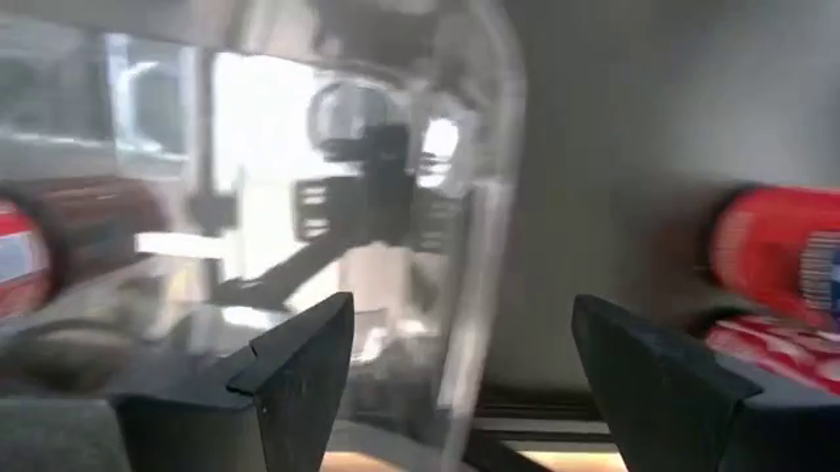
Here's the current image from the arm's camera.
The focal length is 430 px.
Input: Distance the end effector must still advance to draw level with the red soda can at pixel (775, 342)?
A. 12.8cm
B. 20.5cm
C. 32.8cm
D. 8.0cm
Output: D
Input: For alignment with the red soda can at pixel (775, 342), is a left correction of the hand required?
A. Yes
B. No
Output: B
